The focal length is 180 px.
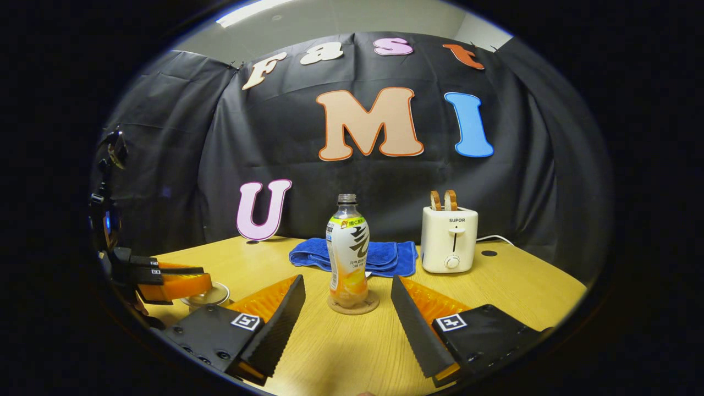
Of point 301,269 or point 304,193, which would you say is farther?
point 304,193

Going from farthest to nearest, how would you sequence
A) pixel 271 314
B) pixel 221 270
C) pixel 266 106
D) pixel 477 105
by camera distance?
pixel 266 106
pixel 477 105
pixel 221 270
pixel 271 314

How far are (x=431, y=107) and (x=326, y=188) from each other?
50.9cm

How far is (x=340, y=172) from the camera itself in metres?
0.62

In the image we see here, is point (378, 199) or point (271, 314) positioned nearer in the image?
point (271, 314)

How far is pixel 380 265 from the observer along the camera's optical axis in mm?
386

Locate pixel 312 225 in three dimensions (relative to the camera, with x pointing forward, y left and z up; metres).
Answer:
(0.673, 0.160, -0.101)

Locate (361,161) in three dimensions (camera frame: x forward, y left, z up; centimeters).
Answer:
(59.3, -3.0, 16.1)

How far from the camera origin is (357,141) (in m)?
0.58

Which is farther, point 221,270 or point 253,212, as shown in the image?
point 253,212

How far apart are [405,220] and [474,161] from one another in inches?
13.16

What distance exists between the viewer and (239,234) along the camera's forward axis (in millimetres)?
725

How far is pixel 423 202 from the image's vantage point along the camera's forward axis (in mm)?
549

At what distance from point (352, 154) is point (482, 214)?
1.682ft

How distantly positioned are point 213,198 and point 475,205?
1147 millimetres

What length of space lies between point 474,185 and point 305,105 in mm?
728

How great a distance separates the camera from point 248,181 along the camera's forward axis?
0.69 metres

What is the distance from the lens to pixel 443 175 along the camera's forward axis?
51.6 centimetres

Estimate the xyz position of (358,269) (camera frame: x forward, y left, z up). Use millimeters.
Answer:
(226, -8, -104)

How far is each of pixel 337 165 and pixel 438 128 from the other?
0.39m

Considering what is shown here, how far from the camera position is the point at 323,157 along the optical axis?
2.053 feet

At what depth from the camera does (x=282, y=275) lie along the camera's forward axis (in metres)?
0.35

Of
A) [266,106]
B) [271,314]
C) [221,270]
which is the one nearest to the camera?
[271,314]
